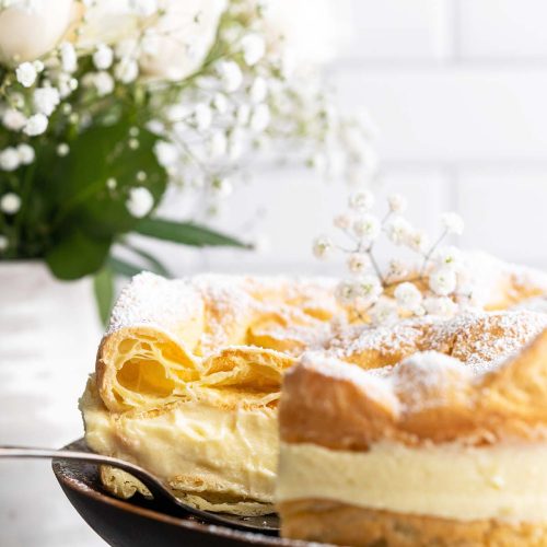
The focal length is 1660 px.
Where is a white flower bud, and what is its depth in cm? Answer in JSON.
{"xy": [440, 306], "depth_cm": 59.3}
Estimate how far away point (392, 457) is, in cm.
48.4
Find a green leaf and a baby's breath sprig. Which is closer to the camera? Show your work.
Green leaf: pixel (102, 167), depth ≈ 71.0 cm
Baby's breath sprig: pixel (398, 276), depth ≈ 63.5 cm
Comparison: 63.5 < 71.0
Answer: baby's breath sprig
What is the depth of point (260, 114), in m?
0.685
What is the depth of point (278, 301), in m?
0.654
